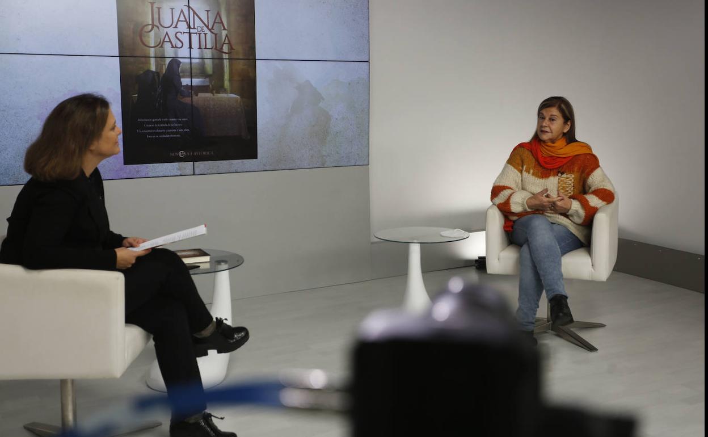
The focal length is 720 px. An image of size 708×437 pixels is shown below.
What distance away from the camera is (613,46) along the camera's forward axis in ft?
19.4

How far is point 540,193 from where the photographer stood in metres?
4.07

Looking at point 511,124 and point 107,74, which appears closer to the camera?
point 107,74

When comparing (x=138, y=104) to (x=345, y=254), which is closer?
(x=138, y=104)

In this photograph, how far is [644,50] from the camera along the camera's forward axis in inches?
219

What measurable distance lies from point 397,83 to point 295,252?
1.50 metres

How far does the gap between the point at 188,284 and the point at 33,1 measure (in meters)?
2.33

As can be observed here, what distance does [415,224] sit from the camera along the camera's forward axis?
5.70 metres

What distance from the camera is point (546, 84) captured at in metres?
6.05

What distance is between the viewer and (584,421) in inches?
9.4

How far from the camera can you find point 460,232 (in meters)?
4.47

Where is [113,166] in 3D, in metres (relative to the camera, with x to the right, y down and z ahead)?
(-1.53, -0.33, 4.57)

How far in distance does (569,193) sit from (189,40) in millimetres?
2581

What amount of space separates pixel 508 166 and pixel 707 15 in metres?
3.95

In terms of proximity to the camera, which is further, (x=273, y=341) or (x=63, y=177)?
(x=273, y=341)

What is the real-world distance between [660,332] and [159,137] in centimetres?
333

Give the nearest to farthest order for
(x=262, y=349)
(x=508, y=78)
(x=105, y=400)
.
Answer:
(x=105, y=400), (x=262, y=349), (x=508, y=78)

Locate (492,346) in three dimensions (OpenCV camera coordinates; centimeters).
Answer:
(4, 4, 23)

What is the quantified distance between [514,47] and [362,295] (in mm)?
2445

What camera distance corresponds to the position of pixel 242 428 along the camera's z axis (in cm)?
301

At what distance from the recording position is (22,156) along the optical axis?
4305 millimetres

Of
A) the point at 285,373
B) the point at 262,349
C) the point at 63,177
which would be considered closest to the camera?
the point at 285,373

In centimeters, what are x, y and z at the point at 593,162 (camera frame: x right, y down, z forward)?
(139, -33, 416)
